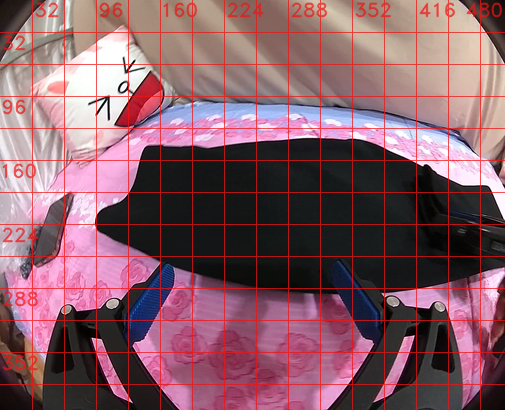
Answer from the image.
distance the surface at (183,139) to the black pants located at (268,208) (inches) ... 10.9
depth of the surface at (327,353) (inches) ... 4.2
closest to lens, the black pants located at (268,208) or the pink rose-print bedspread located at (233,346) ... pink rose-print bedspread
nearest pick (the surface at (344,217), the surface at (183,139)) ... surface at (344,217)
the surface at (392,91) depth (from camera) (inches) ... 12.2
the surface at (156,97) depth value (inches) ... 17.7
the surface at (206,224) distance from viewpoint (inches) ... 7.1
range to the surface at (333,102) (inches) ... 16.7
